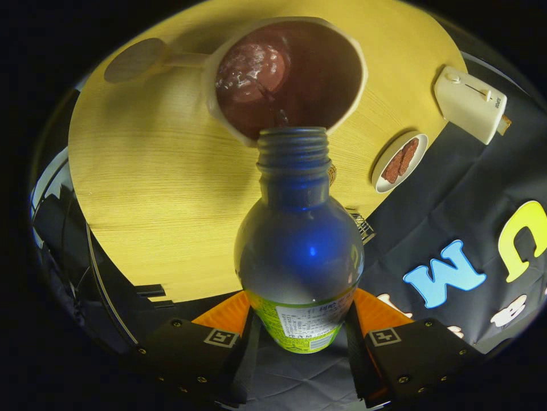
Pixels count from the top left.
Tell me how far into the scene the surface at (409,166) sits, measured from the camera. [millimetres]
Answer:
About 437 mm from the camera.
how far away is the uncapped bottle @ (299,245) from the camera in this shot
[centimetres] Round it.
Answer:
Estimated at 7 cm.
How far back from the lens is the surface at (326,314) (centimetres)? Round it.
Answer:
The depth is 8 cm.
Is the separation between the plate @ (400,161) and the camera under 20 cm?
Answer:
no
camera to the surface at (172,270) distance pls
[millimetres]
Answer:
Its depth is about 391 mm.
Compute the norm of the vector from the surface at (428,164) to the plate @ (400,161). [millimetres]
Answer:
Around 297 mm, point to point.
